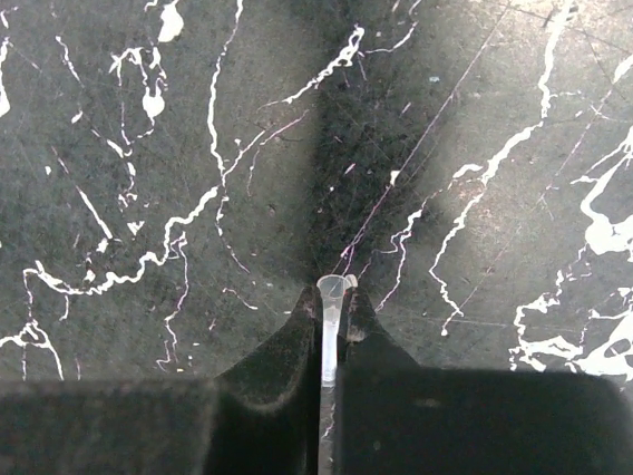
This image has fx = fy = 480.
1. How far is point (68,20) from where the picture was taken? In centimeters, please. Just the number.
12.9
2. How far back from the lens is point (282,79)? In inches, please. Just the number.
5.0
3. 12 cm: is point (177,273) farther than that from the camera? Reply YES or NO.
YES
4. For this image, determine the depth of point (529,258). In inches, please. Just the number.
5.5
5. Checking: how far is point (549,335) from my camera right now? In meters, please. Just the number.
0.154
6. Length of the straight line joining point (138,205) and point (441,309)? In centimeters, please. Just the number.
10.1
